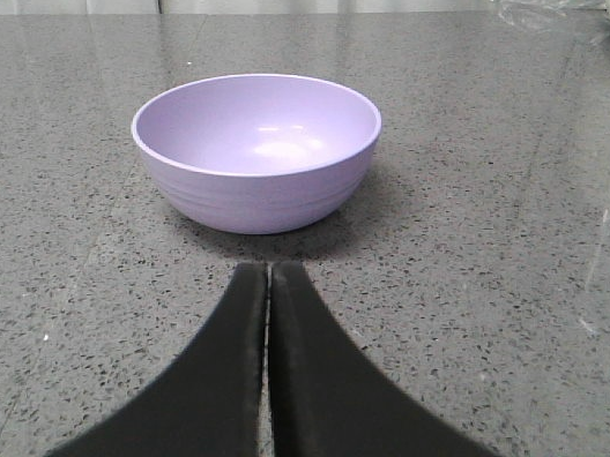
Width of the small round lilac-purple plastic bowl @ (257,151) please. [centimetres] 11 cm
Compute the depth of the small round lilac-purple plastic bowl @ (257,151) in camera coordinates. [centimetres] 37 cm
